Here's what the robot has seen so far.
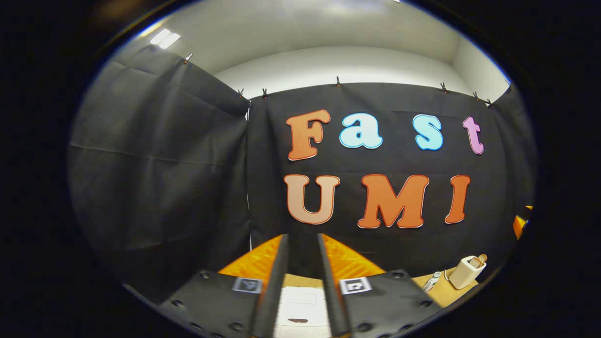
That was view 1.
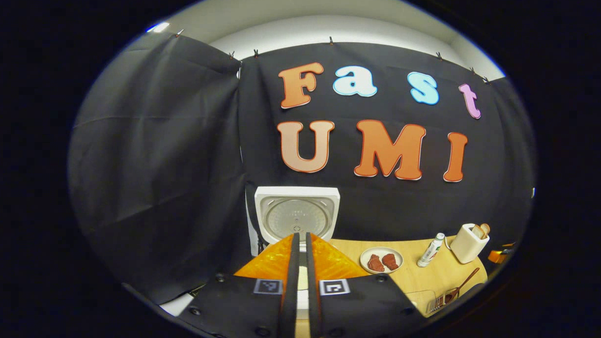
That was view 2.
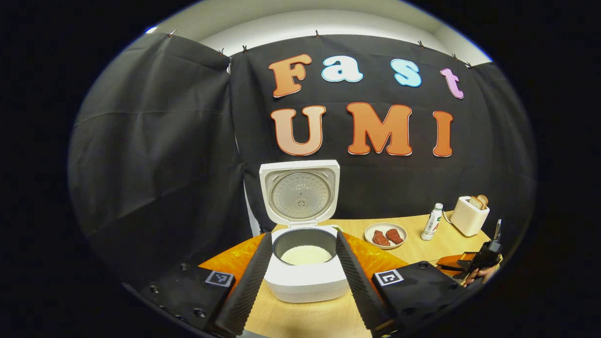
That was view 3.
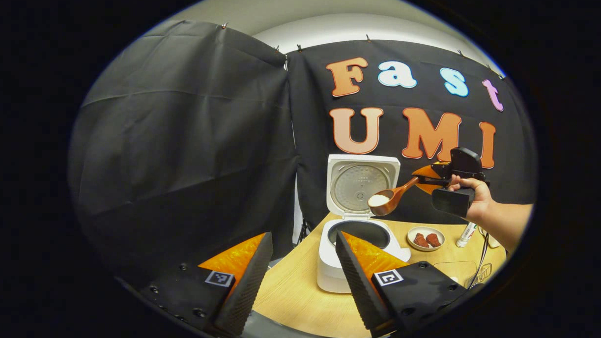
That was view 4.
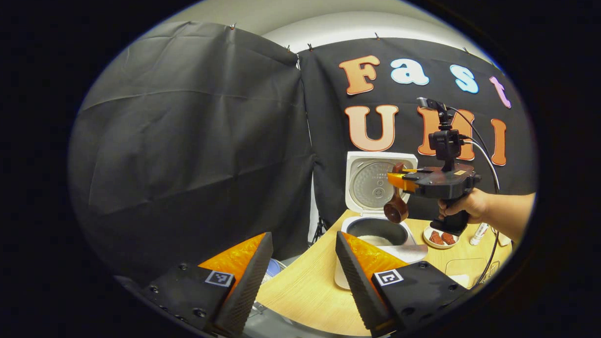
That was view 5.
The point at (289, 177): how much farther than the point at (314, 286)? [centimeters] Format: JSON {"value_cm": 59.2}
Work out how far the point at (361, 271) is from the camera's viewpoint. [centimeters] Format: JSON {"value_cm": 7.4}
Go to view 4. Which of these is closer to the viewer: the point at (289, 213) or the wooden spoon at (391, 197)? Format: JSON {"value": "wooden spoon at (391, 197)"}
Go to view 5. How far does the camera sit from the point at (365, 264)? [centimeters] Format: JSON {"value_cm": 8.1}
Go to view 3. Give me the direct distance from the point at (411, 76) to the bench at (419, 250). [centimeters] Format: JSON {"value_cm": 101.1}
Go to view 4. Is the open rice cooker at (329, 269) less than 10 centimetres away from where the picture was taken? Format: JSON {"value": false}
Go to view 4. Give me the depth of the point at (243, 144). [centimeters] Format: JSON {"value_cm": 71.1}
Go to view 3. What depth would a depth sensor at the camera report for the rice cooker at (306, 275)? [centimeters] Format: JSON {"value_cm": 26.4}
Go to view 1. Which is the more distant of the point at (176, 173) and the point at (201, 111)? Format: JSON {"value": "point at (201, 111)"}
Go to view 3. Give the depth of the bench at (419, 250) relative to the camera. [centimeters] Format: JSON {"value_cm": 40.5}
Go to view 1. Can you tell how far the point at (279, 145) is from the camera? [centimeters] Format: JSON {"value_cm": 99.5}
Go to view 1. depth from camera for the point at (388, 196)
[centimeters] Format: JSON {"value_cm": 67.3}
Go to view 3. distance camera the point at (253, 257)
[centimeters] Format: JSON {"value_cm": 9.5}
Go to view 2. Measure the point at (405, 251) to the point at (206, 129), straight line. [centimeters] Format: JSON {"value_cm": 123.3}
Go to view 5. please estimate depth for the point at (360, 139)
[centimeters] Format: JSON {"value_cm": 89.3}
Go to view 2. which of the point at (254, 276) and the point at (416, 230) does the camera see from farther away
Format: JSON {"value": "point at (416, 230)"}
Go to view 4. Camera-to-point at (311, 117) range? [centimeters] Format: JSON {"value_cm": 101.7}
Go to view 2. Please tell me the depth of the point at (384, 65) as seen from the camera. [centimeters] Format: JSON {"value_cm": 60.2}
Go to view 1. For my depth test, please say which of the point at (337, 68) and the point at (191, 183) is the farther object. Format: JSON {"value": "point at (337, 68)"}
